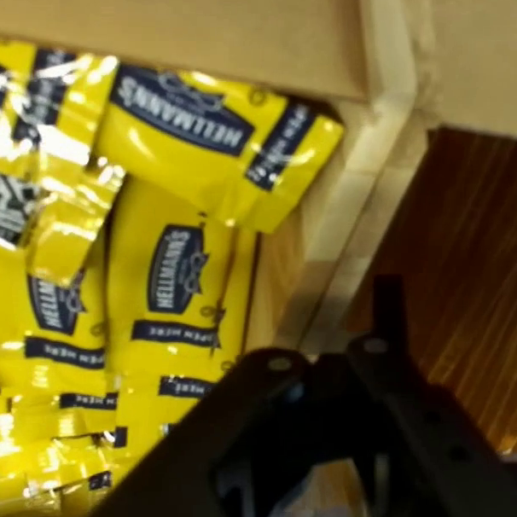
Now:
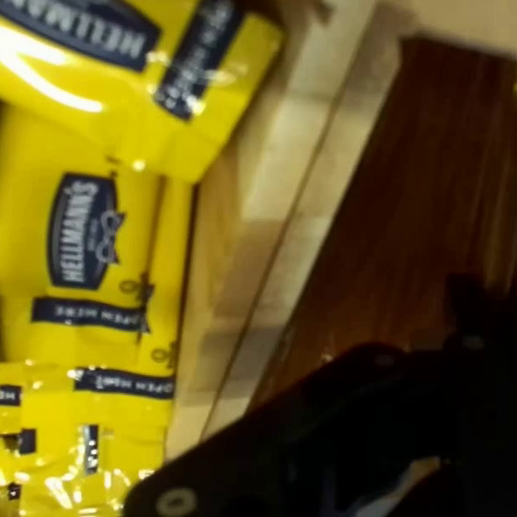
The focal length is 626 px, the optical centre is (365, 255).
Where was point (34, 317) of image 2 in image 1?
[133, 336]
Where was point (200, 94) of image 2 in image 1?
[279, 171]
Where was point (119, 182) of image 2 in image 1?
[205, 231]
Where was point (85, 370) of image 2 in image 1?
[168, 379]
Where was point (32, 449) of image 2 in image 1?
[123, 443]
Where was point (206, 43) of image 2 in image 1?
[287, 136]
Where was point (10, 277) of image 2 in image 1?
[118, 305]
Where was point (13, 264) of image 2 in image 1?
[121, 295]
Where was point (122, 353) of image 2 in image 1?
[197, 365]
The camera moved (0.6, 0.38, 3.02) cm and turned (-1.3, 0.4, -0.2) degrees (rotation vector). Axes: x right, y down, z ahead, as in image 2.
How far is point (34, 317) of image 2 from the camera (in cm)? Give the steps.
Same point in image 1: (133, 336)
Lens distortion: small
Without the rotation = (133, 336) rotated by (1.3, -0.4, 0.2) degrees = (128, 321)
Parallax in x = 128 - 34 = 94 px
Pixels from centre = 128 - 365 = -237 px
Depth = (focal length * move right - pixels from centre * move ahead) / parallax = (626 * 0.6 - (-237) * 3.02) / 94 = (375.6 - (-715.74)) / 94 = 1091.34 / 94 = 11.6 cm
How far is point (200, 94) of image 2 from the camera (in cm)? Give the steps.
Same point in image 1: (279, 171)
Lens distortion: small
Without the rotation = (279, 171) rotated by (1.3, -0.4, 0.2) degrees = (275, 156)
Parallax in x = 275 - 200 = 75 px
Pixels from centre = 275 - 365 = -90 px
Depth = (focal length * move right - pixels from centre * move ahead) / parallax = (626 * 0.6 - (-90) * 3.02) / 75 = (375.6 - (-271.8)) / 75 = 647.4 / 75 = 8.6 cm
